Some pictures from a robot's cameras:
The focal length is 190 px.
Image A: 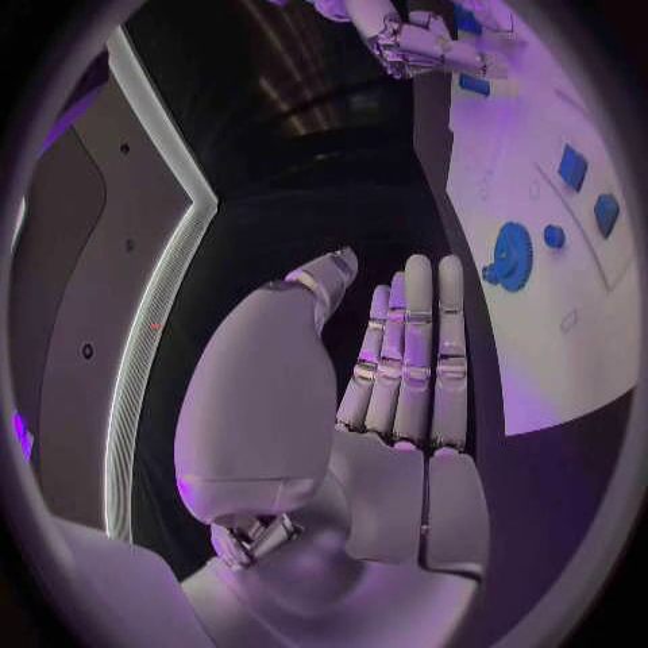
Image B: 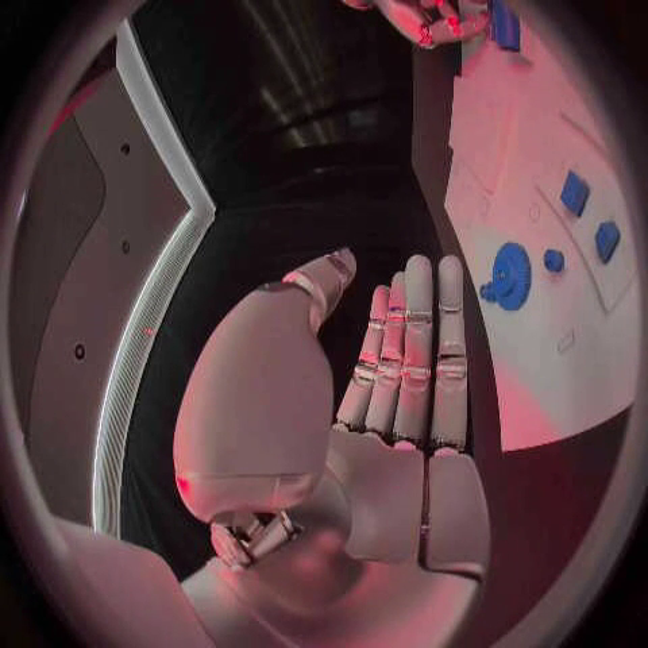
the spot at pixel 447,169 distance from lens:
0.295 m.
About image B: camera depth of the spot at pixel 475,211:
0.210 m.
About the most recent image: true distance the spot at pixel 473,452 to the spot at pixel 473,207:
0.323 m.
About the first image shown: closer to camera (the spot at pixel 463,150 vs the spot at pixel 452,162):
The spot at pixel 463,150.
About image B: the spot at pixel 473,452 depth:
0.215 m.
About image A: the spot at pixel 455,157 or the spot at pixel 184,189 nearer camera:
The spot at pixel 455,157.
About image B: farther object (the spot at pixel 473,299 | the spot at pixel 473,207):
The spot at pixel 473,299.
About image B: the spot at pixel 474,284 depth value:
0.243 m.
